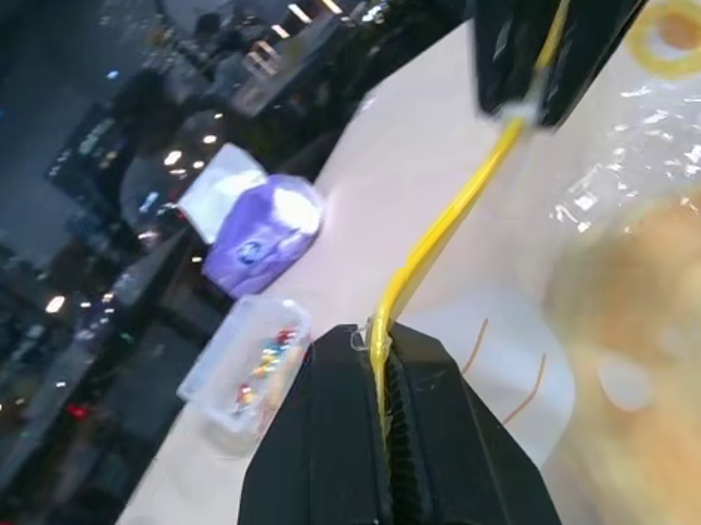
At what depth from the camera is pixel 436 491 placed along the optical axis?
0.06m

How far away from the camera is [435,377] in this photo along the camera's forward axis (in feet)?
0.25

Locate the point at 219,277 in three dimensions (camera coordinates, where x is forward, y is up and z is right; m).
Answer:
(0.594, -0.015, -0.132)

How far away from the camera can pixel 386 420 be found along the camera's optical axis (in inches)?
3.00

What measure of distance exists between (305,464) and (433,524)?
0.049 ft

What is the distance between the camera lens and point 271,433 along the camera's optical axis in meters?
0.07

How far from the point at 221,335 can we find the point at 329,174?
0.765ft

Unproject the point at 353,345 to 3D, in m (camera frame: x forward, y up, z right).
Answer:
(0.083, -0.012, 0.000)

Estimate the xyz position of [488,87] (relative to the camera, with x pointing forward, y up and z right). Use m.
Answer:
(0.092, 0.026, 0.021)

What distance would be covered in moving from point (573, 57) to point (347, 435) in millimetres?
61

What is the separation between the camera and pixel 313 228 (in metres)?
0.58

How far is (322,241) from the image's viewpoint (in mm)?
565

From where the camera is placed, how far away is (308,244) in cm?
57.8

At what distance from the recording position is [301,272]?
55.4 cm

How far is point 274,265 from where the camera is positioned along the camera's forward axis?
22.97 inches
